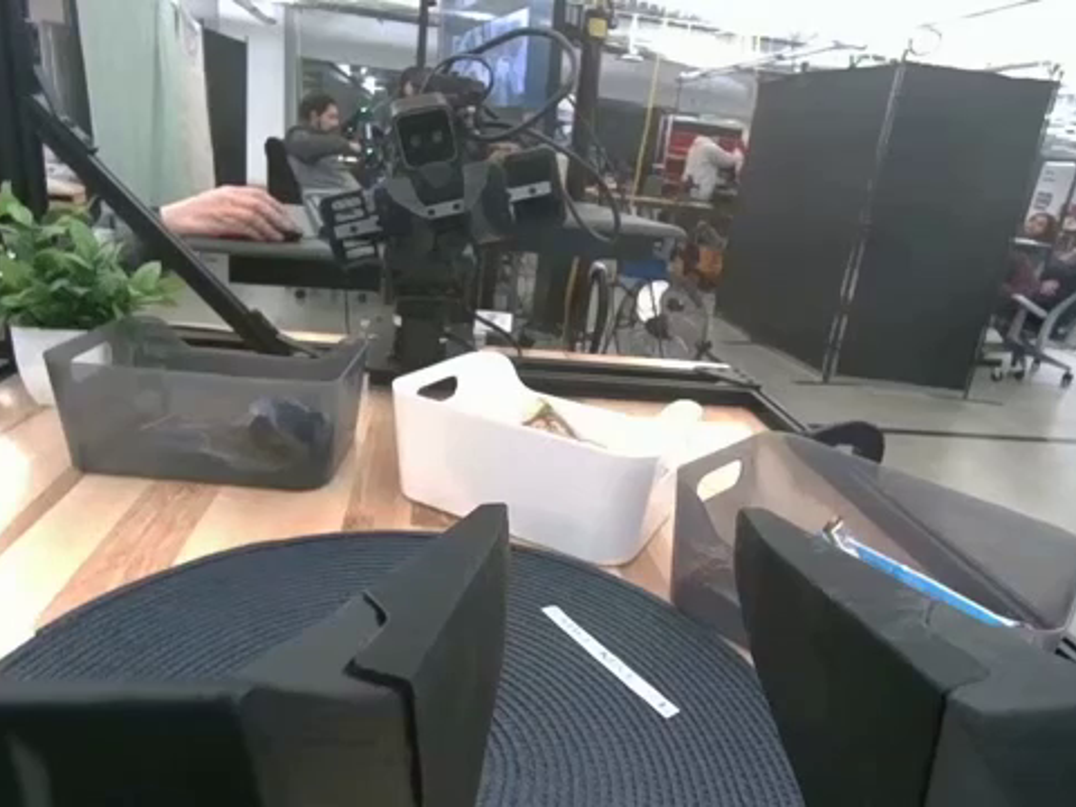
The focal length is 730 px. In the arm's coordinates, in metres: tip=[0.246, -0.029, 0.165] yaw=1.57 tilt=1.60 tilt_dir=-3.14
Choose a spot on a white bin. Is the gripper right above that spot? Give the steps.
White bin: at (586, 492)
Going straight down, the gripper lands: below the image
Offset right in the image ≈ 0.030 m
Offset up in the image ≈ 0.309 m
Image right, in the arm's axes = (cos(yaw), sin(yaw)) = (cos(1.57), sin(1.57)) = (0.001, 1.000)
Image up, in the arm's axes = (-sin(yaw), cos(yaw)) = (-1.000, 0.001)
Move = offset right · image right + offset up · image up = 0.030 · (0.001, 1.000) + 0.309 · (-1.000, 0.001) = (-0.309, 0.030) m
New position = tip + move = (0.246, -0.029) + (-0.309, 0.030) = (-0.063, 0.001) m
Length of the move = √((-0.309)² + 0.030²) = 0.310 m
Lined up (within 0.02 m)? 0.310 ≥ 0.02, so no
